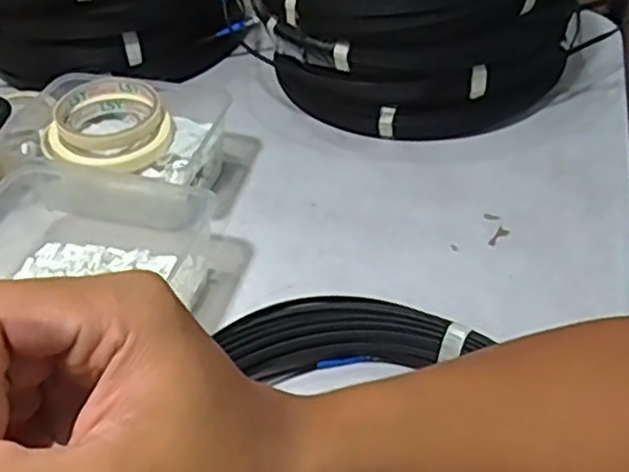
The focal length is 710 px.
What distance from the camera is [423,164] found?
0.617m

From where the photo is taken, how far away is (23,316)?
199 mm

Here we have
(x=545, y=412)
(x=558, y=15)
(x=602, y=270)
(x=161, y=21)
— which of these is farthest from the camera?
(x=161, y=21)

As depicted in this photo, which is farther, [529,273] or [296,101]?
[296,101]

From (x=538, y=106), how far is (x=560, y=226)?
0.539ft

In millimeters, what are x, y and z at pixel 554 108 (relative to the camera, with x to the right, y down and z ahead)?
(221, -118, 652)

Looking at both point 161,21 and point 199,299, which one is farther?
point 161,21

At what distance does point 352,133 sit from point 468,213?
14.9cm

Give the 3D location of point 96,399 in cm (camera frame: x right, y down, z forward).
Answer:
(-6.3, 4.7, 20.9)

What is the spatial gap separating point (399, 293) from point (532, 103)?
0.255 m

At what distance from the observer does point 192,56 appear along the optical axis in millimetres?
717

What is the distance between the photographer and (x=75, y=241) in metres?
0.563

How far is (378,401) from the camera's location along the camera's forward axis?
0.264m

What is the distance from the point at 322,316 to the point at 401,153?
0.236 meters

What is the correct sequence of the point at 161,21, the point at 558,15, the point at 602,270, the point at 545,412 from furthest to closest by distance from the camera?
the point at 161,21
the point at 558,15
the point at 602,270
the point at 545,412

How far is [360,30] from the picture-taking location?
1.857 ft

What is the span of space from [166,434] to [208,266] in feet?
1.129

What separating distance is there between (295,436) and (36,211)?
447 mm

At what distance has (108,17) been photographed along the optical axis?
653 millimetres

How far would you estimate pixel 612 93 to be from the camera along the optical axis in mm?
661

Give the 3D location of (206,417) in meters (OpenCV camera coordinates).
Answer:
(-0.032, 0.053, 0.211)

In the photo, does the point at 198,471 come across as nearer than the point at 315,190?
Yes

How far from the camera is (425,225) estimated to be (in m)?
0.559
